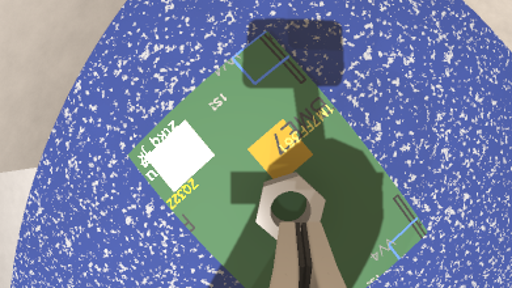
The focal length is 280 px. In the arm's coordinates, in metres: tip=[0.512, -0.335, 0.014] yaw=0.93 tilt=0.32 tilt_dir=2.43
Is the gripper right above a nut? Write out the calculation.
Nut: at (284, 186)
Where the gripper would land: (287, 200)
Gap right in the picture: about -0.004 m
Gap up in the picture: about 0.013 m
Picture right, in the arm's axes = (cos(yaw), sin(yaw)) = (cos(0.93), sin(0.93)) = (0.598, 0.802)
Picture up, in the arm's axes = (-sin(yaw), cos(yaw)) = (-0.802, 0.598)
Move = gap right * picture right + gap up * picture up = -0.004 * (0.598, 0.802) + 0.013 * (-0.802, 0.598) = (-0.013, 0.005) m
Goal = tip + move = (0.512, -0.335) + (-0.013, 0.005) = (0.499, -0.330) m
Length of the move = sqrt((-0.013)^2 + 0.005^2) = 0.014 m
Lined up (within 0.02 m)? 0.014 < 0.02, so yes
